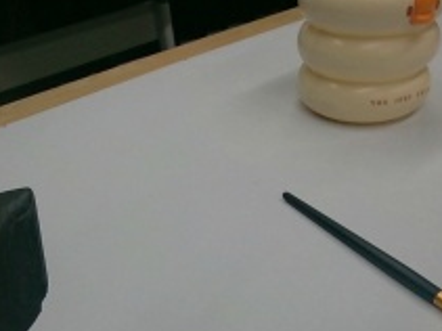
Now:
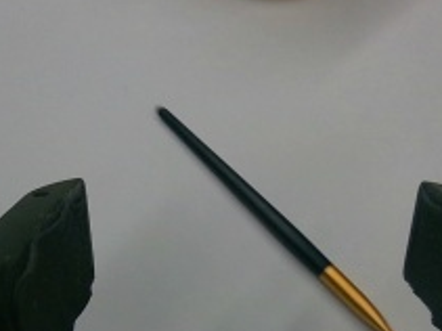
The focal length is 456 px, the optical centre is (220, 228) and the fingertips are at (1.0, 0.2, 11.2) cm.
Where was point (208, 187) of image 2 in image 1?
[326, 241]
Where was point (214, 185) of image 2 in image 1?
[330, 241]
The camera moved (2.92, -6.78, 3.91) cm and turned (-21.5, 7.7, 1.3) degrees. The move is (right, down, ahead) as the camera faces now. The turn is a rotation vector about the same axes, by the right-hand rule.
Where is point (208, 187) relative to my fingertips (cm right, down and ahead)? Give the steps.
In image 1: (326, 241)
Lens distortion: small
With the camera's turn undone = (326, 241) rotated by (21.5, -7.7, -1.3) degrees = (265, 63)
Disparity in y = 63 - 187 = -124 px
Pixels from centre = 63 - 228 = -165 px
Depth = (focal length · move down - pixels from centre · move ahead) / disparity = (456 · (-6.78) - (-165) · 3.91) / (-124) = (-3091.68 - (-645.15)) / (-124) = -2446.53 / (-124) = 19.7 cm
Right of the camera = (x - centre x) · depth / focal length = (208 - 220) · 19.7 / 456 = -0.5 cm
Down from the camera = (y - centre y) · depth / focal length = (187 - 228) · 19.7 / 456 = -1.8 cm
From the fingertips = (right, down, depth) - fingertips = (-0.5, -1.8, 19.7) - (1.0, 0.2, 11.2) = (-1.5, -2.0, 8.5) cm
Would closing now pinch that exact spot? no
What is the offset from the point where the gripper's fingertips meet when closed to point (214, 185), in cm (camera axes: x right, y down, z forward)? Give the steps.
In image 1: (330, 241)
Lens distortion: small
With the camera's turn undone = (330, 241) rotated by (21.5, -7.7, -1.3) degrees = (269, 63)
Disparity in y = 63 - 185 = -122 px
Pixels from centre = 63 - 228 = -165 px
Depth = (focal length · move down - pixels from centre · move ahead) / disparity = (456 · (-6.78) - (-165) · 3.91) / (-122) = (-3091.68 - (-645.15)) / (-122) = -2446.53 / (-122) = 20.1 cm
Right of the camera = (x - centre x) · depth / focal length = (214 - 220) · 20.1 / 456 = -0.3 cm
Down from the camera = (y - centre y) · depth / focal length = (185 - 228) · 20.1 / 456 = -1.9 cm
From the fingertips = (right, down, depth) - fingertips = (-0.3, -1.9, 20.1) - (1.0, 0.2, 11.2) = (-1.3, -2.1, 8.9) cm
Would closing now pinch that exact spot? no
